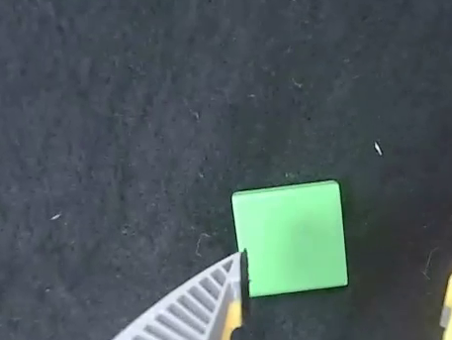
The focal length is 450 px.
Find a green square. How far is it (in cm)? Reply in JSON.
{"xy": [288, 226], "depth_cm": 14.6}
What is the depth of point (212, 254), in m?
0.15
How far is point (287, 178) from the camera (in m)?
0.15
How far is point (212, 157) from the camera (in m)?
0.15
